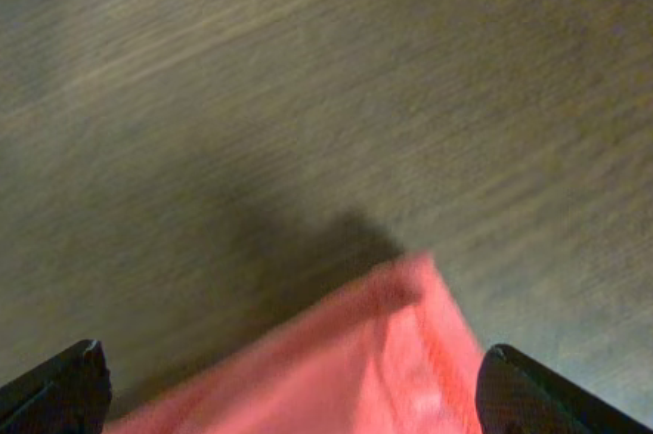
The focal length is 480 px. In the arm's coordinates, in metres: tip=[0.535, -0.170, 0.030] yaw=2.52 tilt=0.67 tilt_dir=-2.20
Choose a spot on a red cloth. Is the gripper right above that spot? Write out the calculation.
Red cloth: at (350, 386)
Going straight down, the gripper lands at: (290, 351)
Error right in the image ~ 0.016 m
Error up in the image ~ -0.009 m
Image right, in the arm's axes = (cos(yaw), sin(yaw)) = (cos(2.52), sin(2.52)) = (-0.813, 0.582)
Image up, in the arm's axes = (-sin(yaw), cos(yaw)) = (-0.582, -0.813)
Move = error right * image right + error up * image up = 0.016 * (-0.813, 0.582) + (-0.009) * (-0.582, -0.813) = (-0.008, 0.017) m
New position = tip + move = (0.535, -0.170) + (-0.008, 0.017) = (0.527, -0.153) m
Length of the move = sqrt((-0.008)**2 + 0.017**2) = 0.019 m
Lined up (within 0.02 m)? 0.019 < 0.02, so yes
